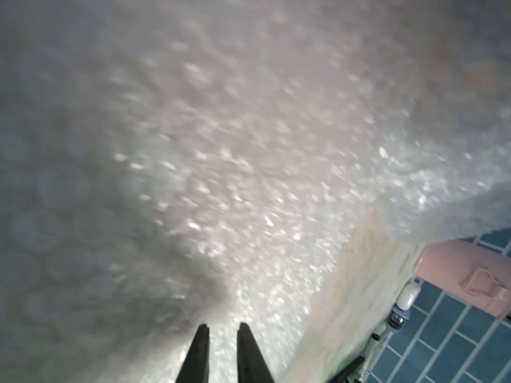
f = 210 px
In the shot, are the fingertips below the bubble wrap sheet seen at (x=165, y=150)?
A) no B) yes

B

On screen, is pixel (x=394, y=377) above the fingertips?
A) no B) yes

A

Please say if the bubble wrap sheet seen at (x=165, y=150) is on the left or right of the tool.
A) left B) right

A

